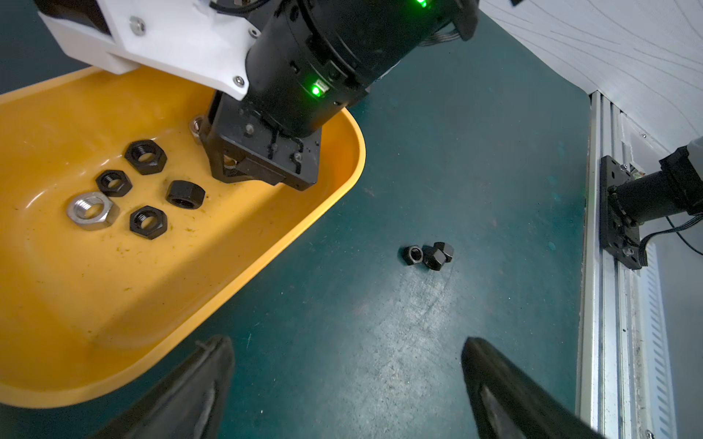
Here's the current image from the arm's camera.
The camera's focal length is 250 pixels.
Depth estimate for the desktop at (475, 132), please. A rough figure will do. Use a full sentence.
The photo places the desktop at (475, 132) at a depth of 361 mm.
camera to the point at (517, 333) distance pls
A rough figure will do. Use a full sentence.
The point at (517, 333) sits 268 mm from the camera.
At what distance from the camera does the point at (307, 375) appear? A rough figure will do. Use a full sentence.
From the lens, the point at (307, 375) is about 193 mm away.
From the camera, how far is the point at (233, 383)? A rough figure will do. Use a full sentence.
The range from the camera to the point at (233, 383) is 177 mm.
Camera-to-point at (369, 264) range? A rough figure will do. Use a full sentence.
Relative to the camera, the point at (369, 264) sits at a depth of 241 mm.
